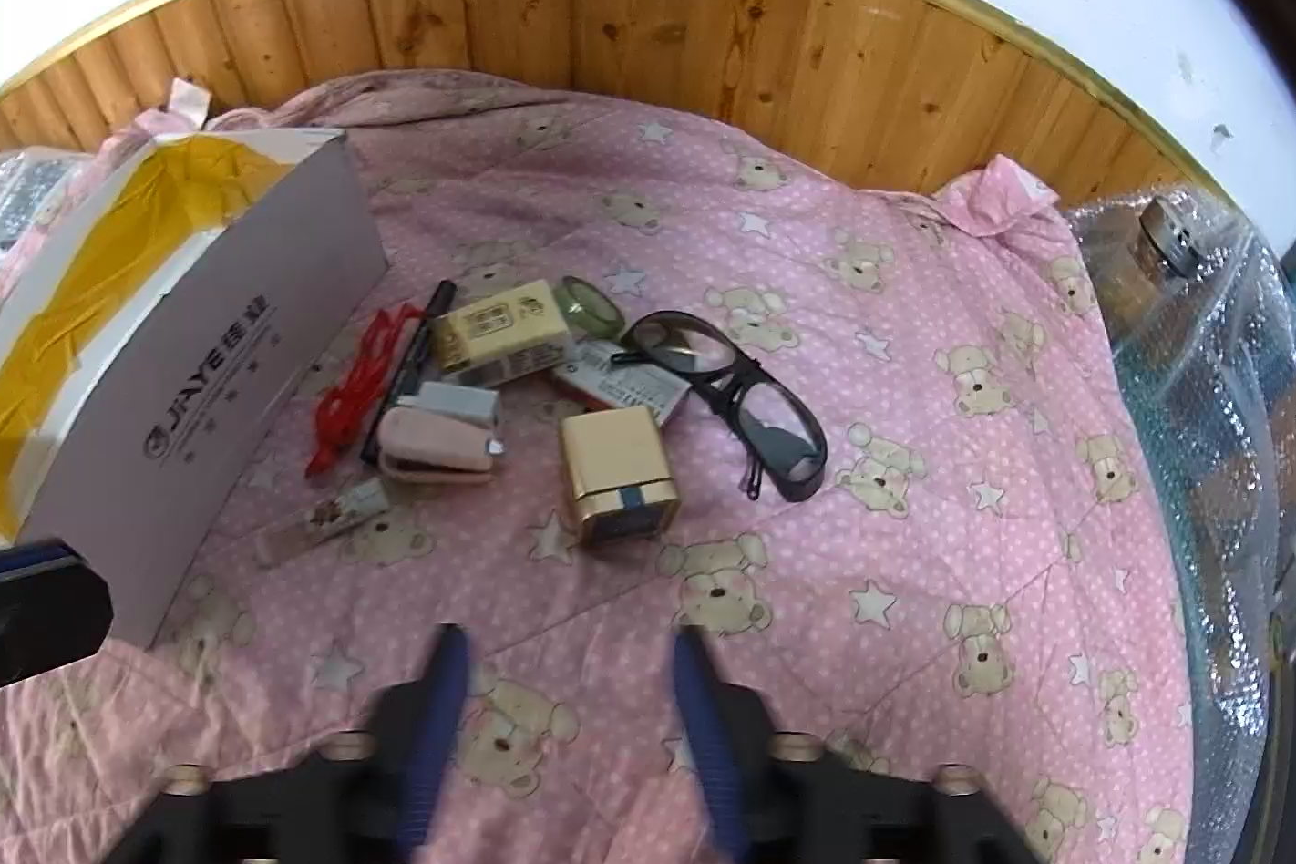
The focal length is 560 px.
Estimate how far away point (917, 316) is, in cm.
34.4
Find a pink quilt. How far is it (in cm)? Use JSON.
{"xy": [970, 595], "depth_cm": 26.4}
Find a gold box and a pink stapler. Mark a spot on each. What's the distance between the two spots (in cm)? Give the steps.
Gold box: at (620, 479), depth: about 25.1 cm
Pink stapler: at (423, 447), depth: about 27.0 cm
Difference across the image: about 9.6 cm
Depth difference = 27.0 - 25.1 = 1.9 cm
Straight-line distance = sqrt(difference across the image^2 + depth difference^2) = sqrt(9.6^2 + 1.9^2) = 9.8 cm
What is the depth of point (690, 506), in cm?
29.1
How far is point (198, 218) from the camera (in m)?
0.373
